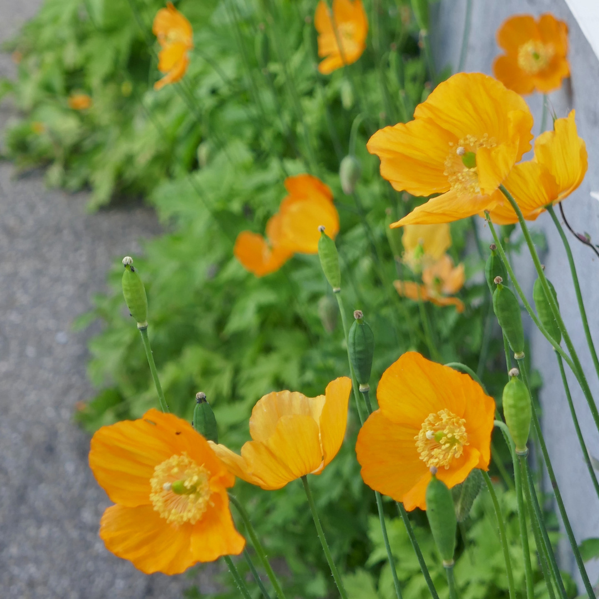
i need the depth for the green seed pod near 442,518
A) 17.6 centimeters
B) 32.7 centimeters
B

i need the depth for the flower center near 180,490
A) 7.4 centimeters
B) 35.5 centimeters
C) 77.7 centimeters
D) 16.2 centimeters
B

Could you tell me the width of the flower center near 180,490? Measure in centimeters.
2.0 centimeters

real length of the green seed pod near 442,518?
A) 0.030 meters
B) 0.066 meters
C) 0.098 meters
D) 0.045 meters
A

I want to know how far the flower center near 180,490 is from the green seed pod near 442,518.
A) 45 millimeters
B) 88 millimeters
B

